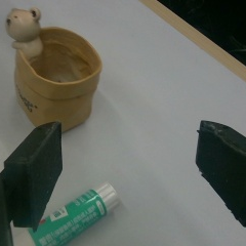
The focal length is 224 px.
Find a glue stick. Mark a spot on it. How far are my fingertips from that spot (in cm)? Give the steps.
Where the fingertips would meet: at (126, 135), depth ≈ 11.2 cm
Glue stick: at (72, 215), depth ≈ 16.4 cm
Ahead = object depth − fingertip depth = 16.4 − 11.2 = 5.2 cm
Right of the fingertips ≈ -3.6 cm
Down from the fingertips ≈ 6.2 cm
Total distance = √(ahead² + right² + down²) = √(5.2² + (-3.6)² + 6.2²) = 8.9 cm
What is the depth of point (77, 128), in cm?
24.3
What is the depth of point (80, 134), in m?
0.239
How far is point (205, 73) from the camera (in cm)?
36.7
